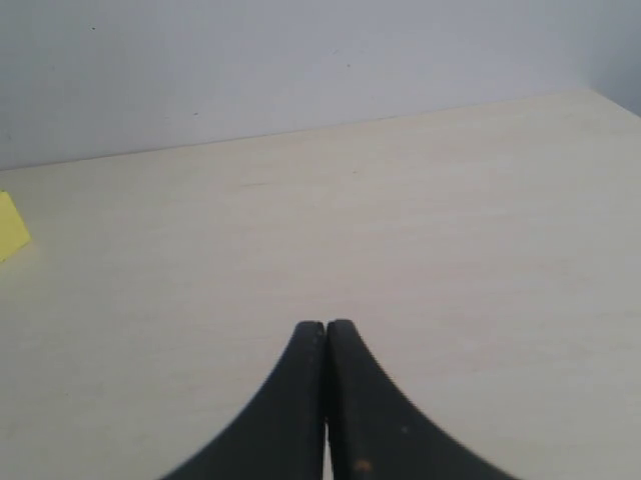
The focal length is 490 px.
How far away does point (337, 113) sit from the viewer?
0.663 metres

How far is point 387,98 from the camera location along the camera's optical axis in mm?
655

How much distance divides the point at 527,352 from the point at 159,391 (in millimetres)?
236

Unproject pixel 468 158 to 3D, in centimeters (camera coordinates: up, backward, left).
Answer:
(6.8, -54.6, -16.4)

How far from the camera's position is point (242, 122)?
0.661 meters

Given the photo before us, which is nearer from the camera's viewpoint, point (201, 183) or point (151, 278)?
point (151, 278)

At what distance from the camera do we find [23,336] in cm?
37.5

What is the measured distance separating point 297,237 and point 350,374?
1.183 ft

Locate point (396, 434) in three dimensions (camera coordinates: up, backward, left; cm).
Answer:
(-3.1, -7.2, -1.1)

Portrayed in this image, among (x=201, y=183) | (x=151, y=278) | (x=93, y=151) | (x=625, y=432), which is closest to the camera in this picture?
(x=625, y=432)

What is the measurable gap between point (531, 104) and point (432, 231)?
1.059ft

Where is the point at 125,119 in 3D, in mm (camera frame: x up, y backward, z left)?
(133, -653, 254)

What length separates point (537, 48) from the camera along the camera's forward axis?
638 millimetres

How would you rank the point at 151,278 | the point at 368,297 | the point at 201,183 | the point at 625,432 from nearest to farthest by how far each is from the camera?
the point at 625,432
the point at 368,297
the point at 151,278
the point at 201,183

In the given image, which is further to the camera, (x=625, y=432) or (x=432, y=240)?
(x=432, y=240)

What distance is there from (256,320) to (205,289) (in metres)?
0.061

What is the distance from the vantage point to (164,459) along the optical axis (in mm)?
274

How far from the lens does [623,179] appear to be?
1.551ft

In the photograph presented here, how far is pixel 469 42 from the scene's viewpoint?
625mm

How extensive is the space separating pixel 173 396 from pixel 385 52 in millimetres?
480

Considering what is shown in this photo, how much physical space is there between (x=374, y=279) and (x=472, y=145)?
0.262 m

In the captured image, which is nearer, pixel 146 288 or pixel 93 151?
pixel 146 288

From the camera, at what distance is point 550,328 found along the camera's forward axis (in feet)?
1.088
